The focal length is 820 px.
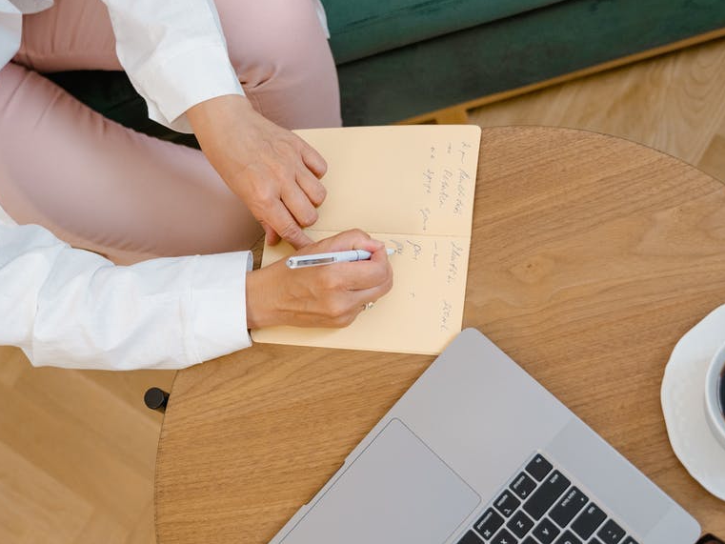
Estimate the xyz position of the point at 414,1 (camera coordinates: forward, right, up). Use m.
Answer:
(1.11, 0.07, 0.37)

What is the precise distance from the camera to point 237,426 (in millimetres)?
769

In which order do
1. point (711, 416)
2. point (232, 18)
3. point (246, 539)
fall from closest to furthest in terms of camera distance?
1. point (711, 416)
2. point (246, 539)
3. point (232, 18)

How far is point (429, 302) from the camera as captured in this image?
2.47 ft

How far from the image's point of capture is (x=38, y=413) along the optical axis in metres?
1.47

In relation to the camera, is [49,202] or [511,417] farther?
[49,202]

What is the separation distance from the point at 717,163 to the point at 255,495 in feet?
3.18

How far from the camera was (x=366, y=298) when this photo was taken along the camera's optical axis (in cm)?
74

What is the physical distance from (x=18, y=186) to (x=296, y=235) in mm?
389

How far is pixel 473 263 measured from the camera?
0.76 metres

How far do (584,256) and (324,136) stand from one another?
0.94 ft

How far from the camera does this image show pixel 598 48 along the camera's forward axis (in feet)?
4.16

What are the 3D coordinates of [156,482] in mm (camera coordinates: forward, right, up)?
(770, -193, -197)

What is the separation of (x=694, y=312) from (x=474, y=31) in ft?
2.10

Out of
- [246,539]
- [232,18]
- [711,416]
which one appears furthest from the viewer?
[232,18]

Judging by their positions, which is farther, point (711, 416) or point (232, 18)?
point (232, 18)

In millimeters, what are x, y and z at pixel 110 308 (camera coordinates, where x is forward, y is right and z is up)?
(795, -244, -35)

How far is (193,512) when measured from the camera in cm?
75

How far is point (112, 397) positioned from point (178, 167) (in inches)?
24.0

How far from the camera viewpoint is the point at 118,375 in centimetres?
146

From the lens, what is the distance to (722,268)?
28.0 inches

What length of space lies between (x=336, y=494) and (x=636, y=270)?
0.33 metres

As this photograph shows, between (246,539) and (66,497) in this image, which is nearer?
(246,539)
